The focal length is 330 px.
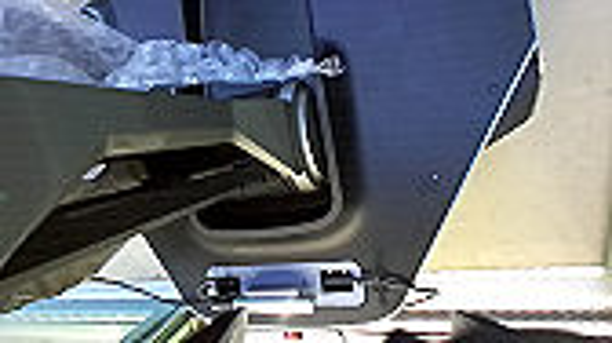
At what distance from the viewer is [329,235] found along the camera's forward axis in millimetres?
399

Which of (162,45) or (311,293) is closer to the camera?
(162,45)

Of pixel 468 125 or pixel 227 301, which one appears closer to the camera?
pixel 468 125

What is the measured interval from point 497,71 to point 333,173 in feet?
0.66

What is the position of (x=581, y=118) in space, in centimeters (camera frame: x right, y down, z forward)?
(47.6, -9.1, 56.6)

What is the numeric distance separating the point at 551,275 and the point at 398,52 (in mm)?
606

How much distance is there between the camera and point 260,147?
0.28 m

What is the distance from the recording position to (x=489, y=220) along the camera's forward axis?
663 millimetres

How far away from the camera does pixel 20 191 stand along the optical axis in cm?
11.6

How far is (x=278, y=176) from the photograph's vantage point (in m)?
0.32

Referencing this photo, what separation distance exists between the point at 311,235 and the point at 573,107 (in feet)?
1.69

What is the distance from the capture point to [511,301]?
2.232 ft

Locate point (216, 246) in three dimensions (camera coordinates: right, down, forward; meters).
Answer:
(-0.127, 0.108, 0.476)

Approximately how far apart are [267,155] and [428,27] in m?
0.23

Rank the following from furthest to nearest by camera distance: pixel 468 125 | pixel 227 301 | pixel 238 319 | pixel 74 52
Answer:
pixel 227 301, pixel 468 125, pixel 74 52, pixel 238 319

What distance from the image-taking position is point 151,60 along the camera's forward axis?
288 millimetres

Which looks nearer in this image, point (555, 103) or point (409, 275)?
point (409, 275)

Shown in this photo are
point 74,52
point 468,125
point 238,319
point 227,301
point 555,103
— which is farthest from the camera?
point 555,103

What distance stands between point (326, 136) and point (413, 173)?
0.10 m

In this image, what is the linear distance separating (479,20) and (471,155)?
0.14 metres

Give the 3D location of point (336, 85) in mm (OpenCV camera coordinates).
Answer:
(38, -102, 391)

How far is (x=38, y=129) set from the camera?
0.12 metres

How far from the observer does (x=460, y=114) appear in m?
0.35
